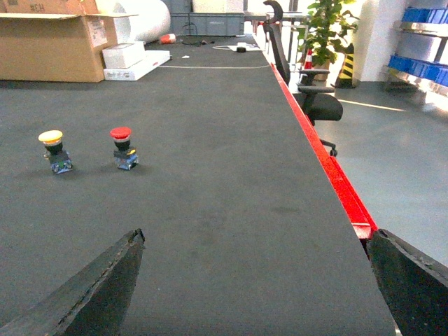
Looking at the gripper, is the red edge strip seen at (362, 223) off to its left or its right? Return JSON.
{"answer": "right"}
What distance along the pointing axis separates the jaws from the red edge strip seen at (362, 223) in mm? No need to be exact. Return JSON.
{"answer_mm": 267}
